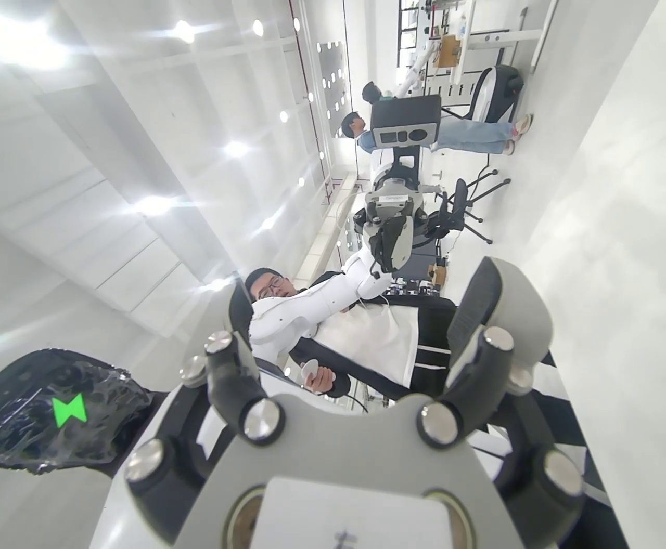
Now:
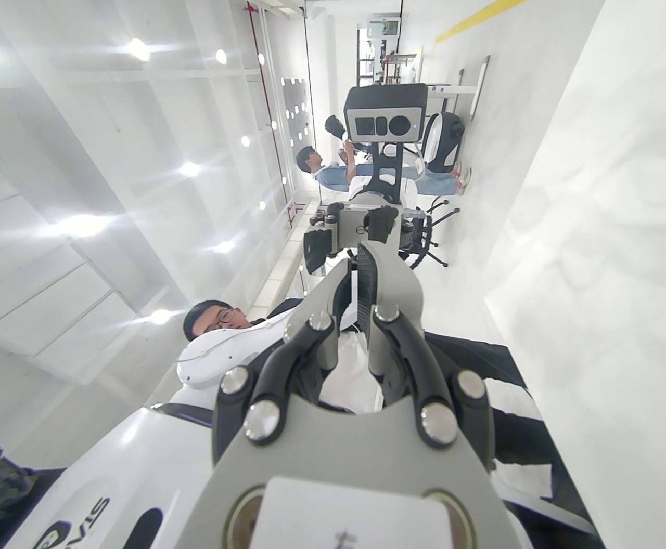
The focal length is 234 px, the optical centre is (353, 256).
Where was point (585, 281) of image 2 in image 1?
[629, 265]
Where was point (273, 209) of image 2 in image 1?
[312, 186]
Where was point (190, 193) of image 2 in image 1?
[237, 172]
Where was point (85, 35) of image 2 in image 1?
[138, 22]
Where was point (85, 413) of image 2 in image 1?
[167, 359]
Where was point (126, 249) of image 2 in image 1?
[188, 226]
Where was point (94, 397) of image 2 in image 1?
[173, 347]
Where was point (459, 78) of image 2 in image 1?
[521, 20]
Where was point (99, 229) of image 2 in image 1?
[166, 208]
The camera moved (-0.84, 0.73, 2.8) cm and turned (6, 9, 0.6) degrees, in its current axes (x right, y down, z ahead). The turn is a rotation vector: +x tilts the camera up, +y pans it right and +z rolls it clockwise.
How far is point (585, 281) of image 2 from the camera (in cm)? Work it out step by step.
In image 1: (629, 265)
Lens distortion: small
With the camera's turn undone = (629, 265) rotated by (-6, -9, -0.6) degrees = (556, 284)
Shift in x = 556 − 585 = -29 px
Pixels from centre = 556 − 353 = 203 px
Depth = (focal length × move right − pixels from centre × move ahead) / shift = (234 × (-0.84) − 203 × 2.8) / (-29) = (-196.56 − 568.4) / (-29) = -764.96 / (-29) = 26.4 cm
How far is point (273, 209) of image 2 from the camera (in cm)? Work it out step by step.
In image 1: (312, 186)
Lens distortion: small
With the camera's turn undone = (312, 186) rotated by (-6, -9, -0.6) degrees = (274, 210)
Shift in x = 274 − 273 = 1 px, too small to triangulate
Depth by eye ≈ 622.8 cm
